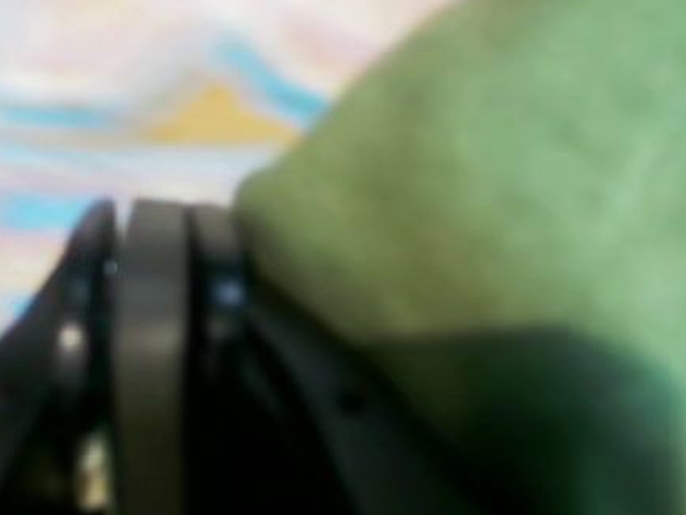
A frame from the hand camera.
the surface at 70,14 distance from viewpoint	122mm.
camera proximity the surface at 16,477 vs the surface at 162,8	The surface at 16,477.
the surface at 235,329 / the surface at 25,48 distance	59mm.
